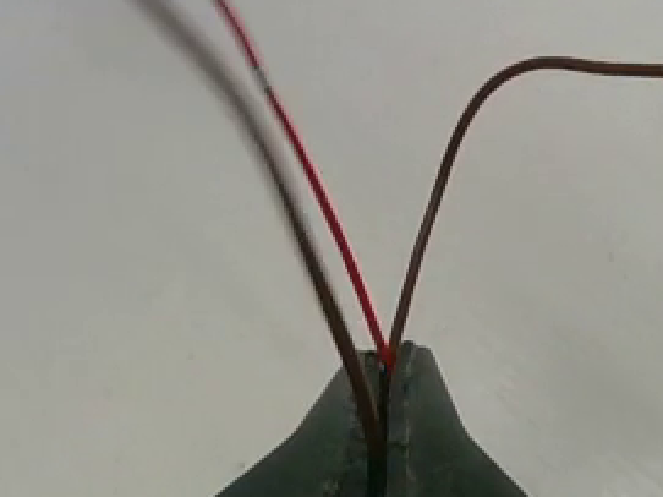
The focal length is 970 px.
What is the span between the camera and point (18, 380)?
1.049ft

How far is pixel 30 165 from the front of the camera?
0.384m

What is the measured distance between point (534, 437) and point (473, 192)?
0.078 meters

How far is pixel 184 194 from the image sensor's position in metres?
0.332

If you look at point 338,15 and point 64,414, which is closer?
point 64,414

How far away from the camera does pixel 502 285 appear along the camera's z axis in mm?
253

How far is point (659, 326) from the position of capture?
0.739 feet

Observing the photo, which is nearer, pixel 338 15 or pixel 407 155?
pixel 407 155

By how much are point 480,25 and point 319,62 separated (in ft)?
0.195

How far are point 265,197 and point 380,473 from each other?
8.76 inches

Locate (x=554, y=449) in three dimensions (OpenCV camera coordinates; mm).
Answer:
(52, 47, 221)

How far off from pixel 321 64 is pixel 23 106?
144 mm

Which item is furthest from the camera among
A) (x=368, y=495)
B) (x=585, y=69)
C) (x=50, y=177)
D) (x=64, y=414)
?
(x=50, y=177)

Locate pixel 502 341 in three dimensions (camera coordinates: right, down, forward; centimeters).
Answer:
(4.4, 2.4, 24.3)

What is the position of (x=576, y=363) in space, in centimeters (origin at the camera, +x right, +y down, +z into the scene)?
(5.9, 2.8, 23.1)

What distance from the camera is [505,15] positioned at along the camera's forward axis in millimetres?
308

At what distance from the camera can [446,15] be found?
12.62 inches

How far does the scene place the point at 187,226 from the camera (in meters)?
0.323

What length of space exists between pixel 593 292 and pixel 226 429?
0.350 feet

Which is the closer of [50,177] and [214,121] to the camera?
[214,121]

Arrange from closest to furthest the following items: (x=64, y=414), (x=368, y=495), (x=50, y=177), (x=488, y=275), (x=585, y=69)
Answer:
(x=368, y=495), (x=488, y=275), (x=585, y=69), (x=64, y=414), (x=50, y=177)

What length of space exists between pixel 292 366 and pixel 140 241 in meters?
0.086

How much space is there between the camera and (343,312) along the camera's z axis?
27.2cm
